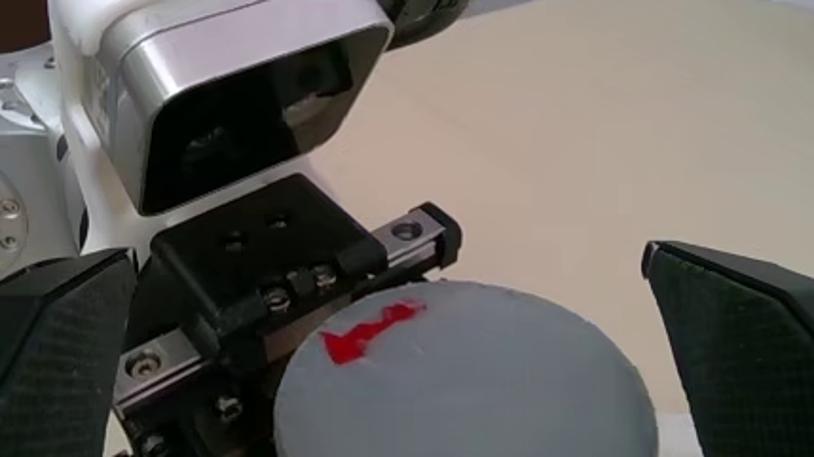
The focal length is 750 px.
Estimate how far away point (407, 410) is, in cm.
8.7
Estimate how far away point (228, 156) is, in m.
0.128
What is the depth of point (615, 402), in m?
0.088
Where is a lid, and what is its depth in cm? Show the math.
Position in the image: (469, 431)
Edges: (276, 444), (655, 444)
Apparent size = 655 - 276 = 379 px
Physical size ~ 4.4 cm
Distance from the camera = focal length * physical size / apparent size = 750 * 4.4 / 379 = 8.7 cm
